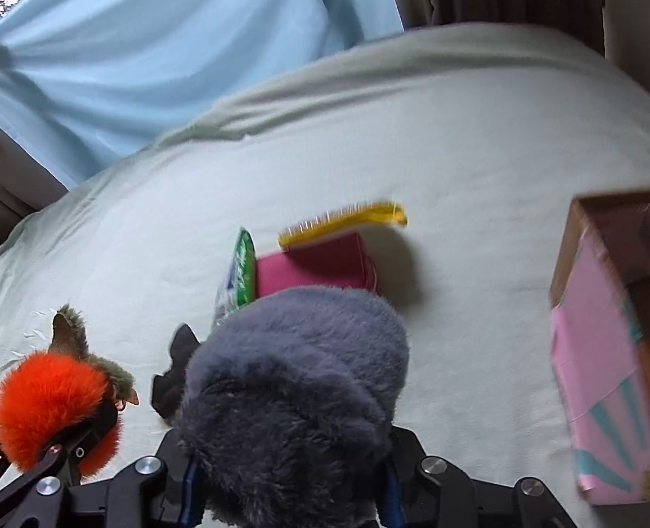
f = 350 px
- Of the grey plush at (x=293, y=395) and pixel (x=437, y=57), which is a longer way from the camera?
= pixel (x=437, y=57)
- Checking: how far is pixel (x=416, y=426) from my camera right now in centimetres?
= 20.7
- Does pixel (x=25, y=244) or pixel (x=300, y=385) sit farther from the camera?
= pixel (x=25, y=244)
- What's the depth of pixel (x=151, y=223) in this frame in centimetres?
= 47.0
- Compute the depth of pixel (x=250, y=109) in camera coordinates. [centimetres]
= 53.1
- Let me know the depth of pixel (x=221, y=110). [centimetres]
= 55.3
